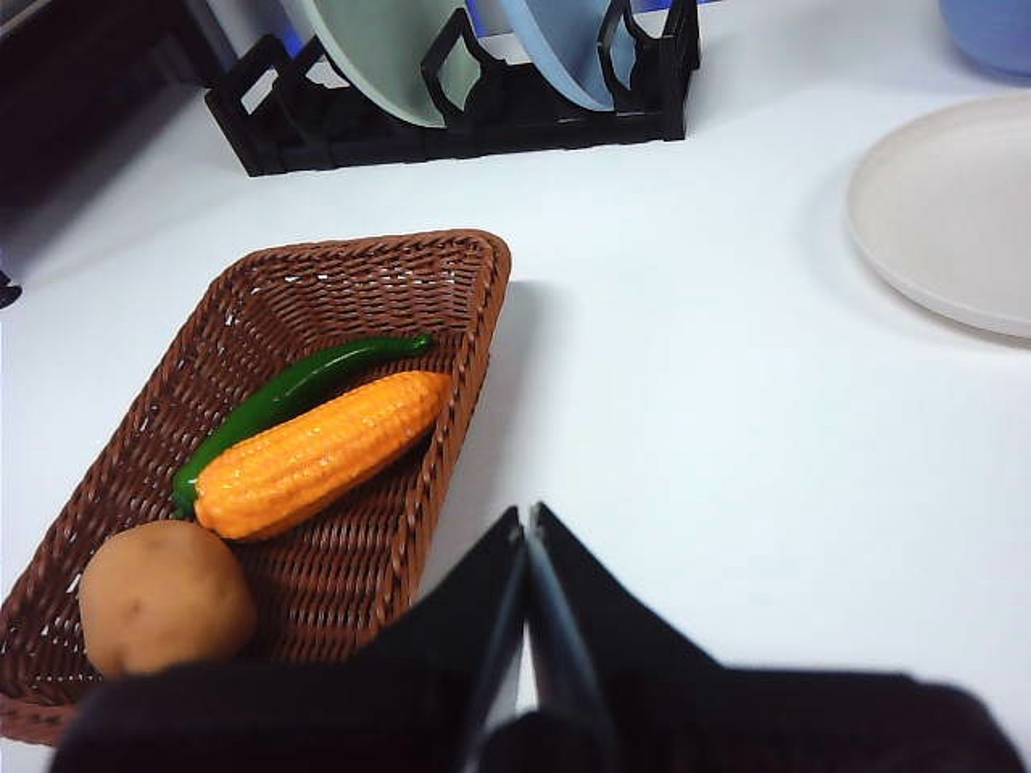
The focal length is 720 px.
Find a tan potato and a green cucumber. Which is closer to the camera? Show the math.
Tan potato: pixel (166, 598), depth ≈ 30.5 cm
Green cucumber: pixel (292, 398), depth ≈ 41.1 cm
Compare the depths: 30.5 < 41.1
Closer to the camera: tan potato
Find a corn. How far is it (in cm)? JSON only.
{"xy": [319, 453], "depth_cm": 35.1}
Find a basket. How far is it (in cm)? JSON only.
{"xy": [411, 516], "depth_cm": 29.9}
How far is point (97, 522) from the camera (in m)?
0.363
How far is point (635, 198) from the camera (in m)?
0.521
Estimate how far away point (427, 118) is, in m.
0.604
